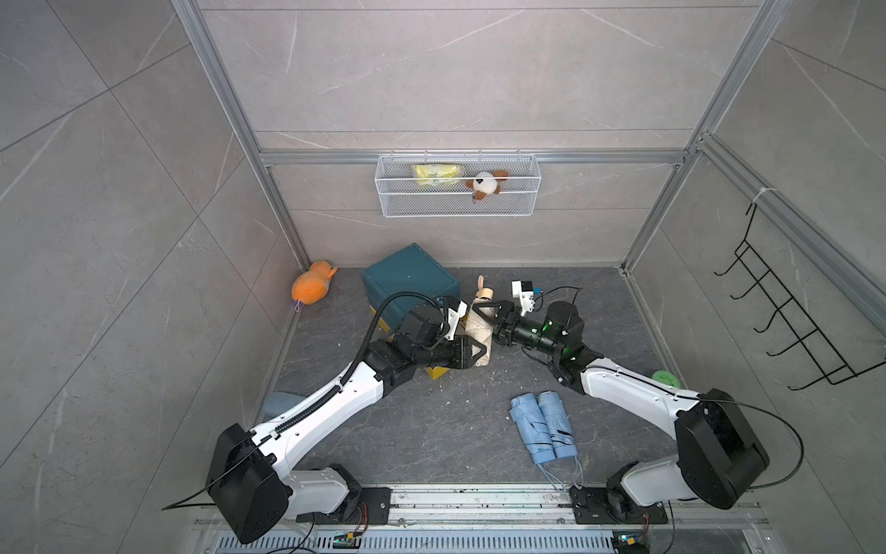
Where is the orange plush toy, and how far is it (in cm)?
(309, 288), 107.6 cm
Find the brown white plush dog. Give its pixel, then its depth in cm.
(483, 184), 86.8 cm
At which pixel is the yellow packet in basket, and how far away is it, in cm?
(435, 176), 85.3 cm
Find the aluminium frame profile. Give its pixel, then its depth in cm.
(776, 203), 67.9 cm
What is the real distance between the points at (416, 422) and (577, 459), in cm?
40.4
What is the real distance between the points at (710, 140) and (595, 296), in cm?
51.9
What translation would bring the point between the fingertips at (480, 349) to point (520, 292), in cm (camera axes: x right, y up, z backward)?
9.0, 12.8, -0.2
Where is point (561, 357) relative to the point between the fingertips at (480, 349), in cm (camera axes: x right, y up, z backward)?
15.0, 0.1, 9.6
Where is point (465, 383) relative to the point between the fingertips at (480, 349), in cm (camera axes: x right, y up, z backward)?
-2.3, -12.7, -19.2
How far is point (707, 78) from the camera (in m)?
0.809
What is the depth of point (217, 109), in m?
0.813
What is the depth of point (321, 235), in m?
1.161
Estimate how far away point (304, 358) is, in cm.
100.0
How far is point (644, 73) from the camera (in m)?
0.798
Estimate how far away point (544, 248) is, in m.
1.209
